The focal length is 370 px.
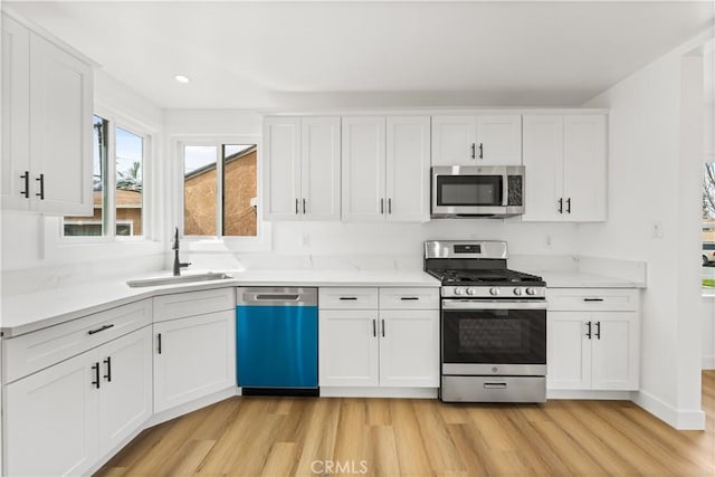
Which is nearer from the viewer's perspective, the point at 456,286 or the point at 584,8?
the point at 584,8

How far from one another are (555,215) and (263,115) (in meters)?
2.66

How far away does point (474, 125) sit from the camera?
10.3 feet

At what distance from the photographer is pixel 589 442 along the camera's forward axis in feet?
7.50

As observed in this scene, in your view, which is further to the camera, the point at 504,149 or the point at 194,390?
the point at 504,149

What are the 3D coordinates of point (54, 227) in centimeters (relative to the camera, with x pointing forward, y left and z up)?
(237, 195, 7)

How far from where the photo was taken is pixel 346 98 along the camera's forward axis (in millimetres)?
3318

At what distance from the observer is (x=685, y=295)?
2.45 meters

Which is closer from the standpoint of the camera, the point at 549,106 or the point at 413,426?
the point at 413,426

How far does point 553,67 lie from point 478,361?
2.24m

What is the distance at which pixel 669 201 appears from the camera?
2.51 metres

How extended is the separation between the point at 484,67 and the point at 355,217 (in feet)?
4.94

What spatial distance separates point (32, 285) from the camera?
7.23ft

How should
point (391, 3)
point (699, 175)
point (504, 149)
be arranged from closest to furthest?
1. point (391, 3)
2. point (699, 175)
3. point (504, 149)

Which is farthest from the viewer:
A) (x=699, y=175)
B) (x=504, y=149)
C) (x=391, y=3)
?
(x=504, y=149)

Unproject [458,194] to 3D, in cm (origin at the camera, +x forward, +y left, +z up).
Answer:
(311, -85, 37)

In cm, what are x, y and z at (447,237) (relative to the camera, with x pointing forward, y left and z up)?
(349, -85, 1)

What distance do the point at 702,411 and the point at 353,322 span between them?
7.85ft

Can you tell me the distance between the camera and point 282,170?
319 centimetres

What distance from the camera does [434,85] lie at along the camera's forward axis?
3.00 meters

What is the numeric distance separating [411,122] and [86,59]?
2.27 metres

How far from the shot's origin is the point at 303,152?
3178mm

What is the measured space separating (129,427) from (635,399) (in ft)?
11.6
